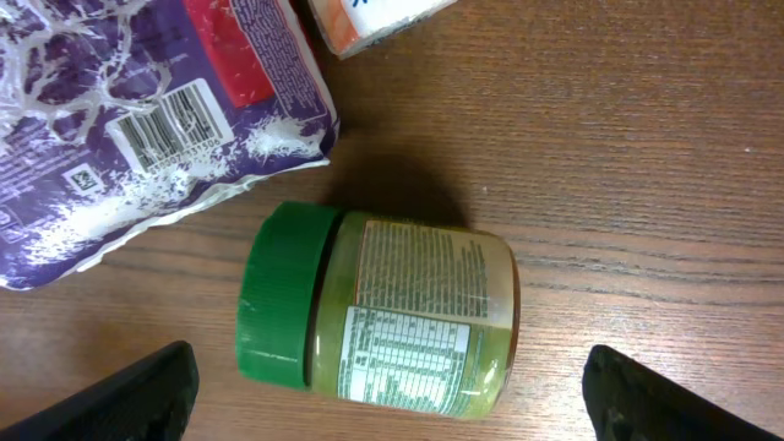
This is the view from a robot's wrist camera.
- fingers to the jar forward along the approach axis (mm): 22
